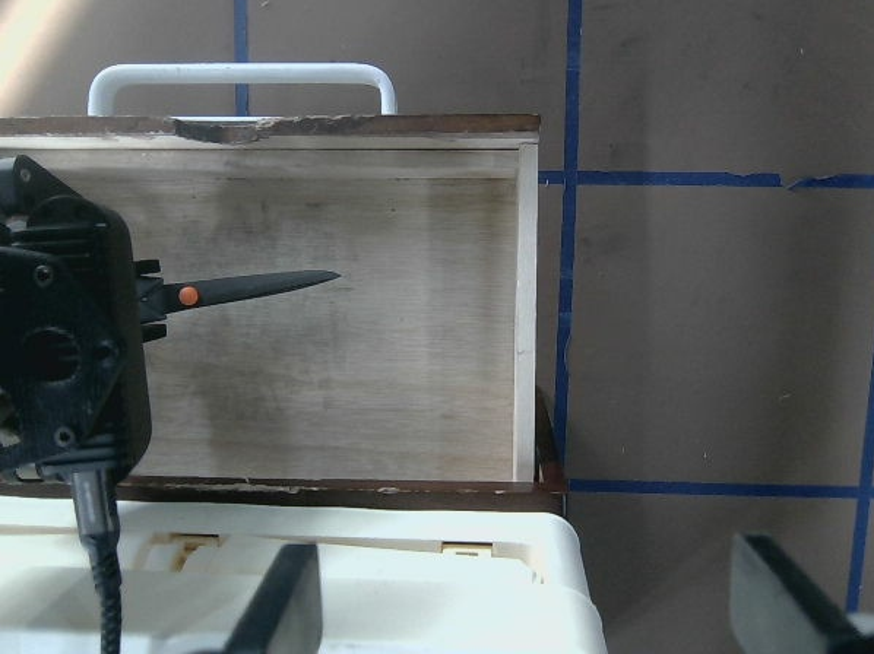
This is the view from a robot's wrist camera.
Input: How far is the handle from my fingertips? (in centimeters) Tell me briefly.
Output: My estimate: 33.3 cm.
